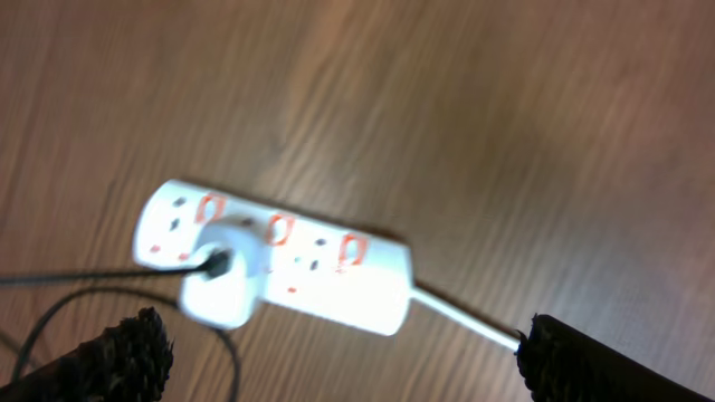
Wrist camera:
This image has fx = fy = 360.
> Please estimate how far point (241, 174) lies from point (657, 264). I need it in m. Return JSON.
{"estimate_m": 0.317}
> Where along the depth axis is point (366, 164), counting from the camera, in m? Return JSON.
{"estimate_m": 0.276}
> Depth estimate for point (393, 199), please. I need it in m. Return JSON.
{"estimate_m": 0.276}
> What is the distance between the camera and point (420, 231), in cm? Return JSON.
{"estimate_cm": 27.5}
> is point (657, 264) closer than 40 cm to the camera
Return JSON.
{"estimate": true}
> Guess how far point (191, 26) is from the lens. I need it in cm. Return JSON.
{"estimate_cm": 28.0}
